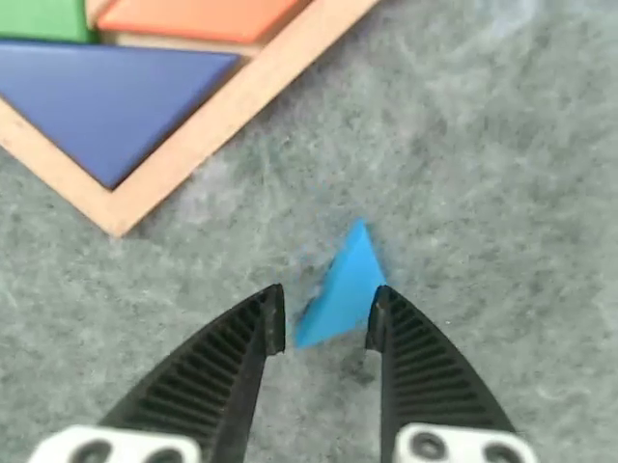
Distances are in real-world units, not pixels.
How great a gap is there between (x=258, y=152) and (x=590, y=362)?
141mm

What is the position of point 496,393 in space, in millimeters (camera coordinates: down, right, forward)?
(60, 66, 163)

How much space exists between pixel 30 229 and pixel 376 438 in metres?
0.138

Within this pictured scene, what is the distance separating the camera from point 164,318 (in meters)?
0.139

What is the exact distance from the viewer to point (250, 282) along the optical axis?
0.447 ft

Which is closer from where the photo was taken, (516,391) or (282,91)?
(282,91)

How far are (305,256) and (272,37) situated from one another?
6.2 centimetres

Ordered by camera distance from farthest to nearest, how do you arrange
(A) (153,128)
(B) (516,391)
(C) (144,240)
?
(B) (516,391) > (C) (144,240) > (A) (153,128)

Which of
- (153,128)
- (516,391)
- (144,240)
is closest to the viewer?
(153,128)

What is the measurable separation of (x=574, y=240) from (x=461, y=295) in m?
0.039

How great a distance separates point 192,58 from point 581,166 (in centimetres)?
11.3

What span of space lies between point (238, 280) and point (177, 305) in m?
0.021

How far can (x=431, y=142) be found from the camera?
123mm

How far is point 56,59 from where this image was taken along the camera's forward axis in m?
0.099

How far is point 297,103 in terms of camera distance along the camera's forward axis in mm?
117

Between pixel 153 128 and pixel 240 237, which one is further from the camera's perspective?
pixel 240 237

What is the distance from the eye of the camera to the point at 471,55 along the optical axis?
114 mm

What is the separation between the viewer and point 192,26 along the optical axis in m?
0.099

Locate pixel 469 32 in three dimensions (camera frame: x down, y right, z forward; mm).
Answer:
(-51, 39, 112)

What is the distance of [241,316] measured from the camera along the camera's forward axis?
0.113m

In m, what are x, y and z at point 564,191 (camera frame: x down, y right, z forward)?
(-0.012, 0.074, 0.132)

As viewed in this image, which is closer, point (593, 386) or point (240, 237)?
point (240, 237)

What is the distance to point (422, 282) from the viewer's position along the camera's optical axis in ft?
0.468
